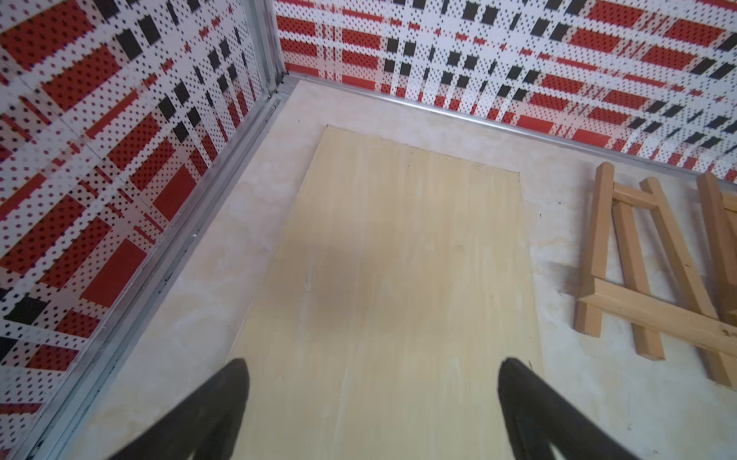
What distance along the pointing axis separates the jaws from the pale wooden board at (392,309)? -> 15.3cm
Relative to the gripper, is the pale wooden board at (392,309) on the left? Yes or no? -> no
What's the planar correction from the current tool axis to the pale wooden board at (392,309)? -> 2.3cm right, then 11.5cm down
